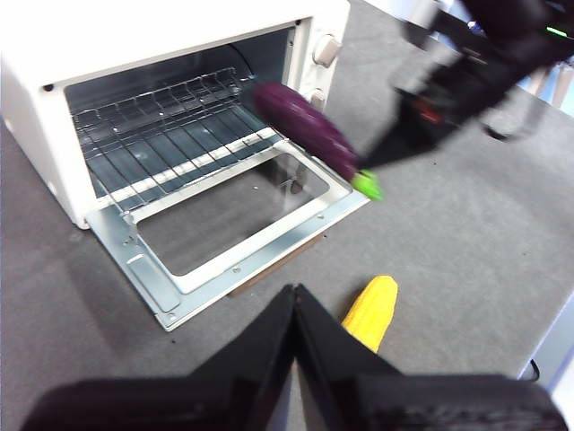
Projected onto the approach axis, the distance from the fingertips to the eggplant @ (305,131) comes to 10 inches.
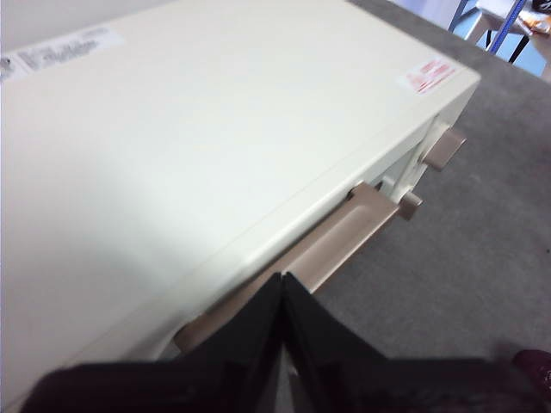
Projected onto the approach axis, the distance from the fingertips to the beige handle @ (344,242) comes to 3 inches.
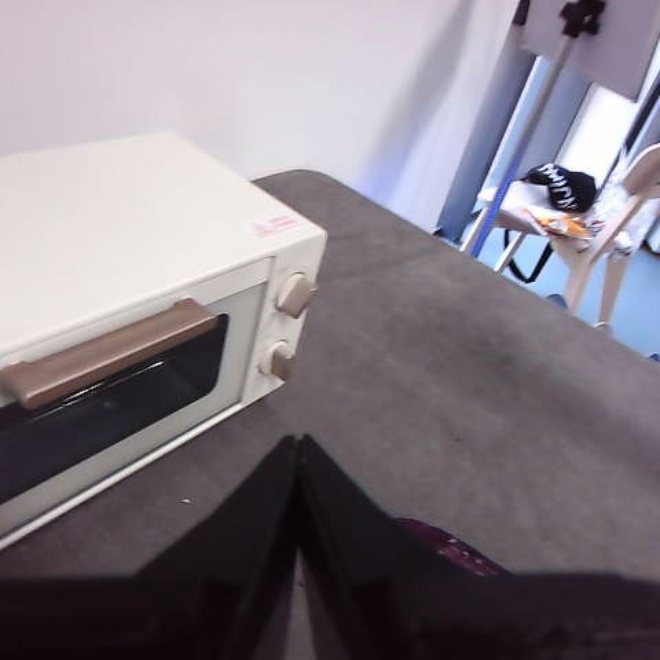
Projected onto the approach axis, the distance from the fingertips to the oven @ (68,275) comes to 11 inches.
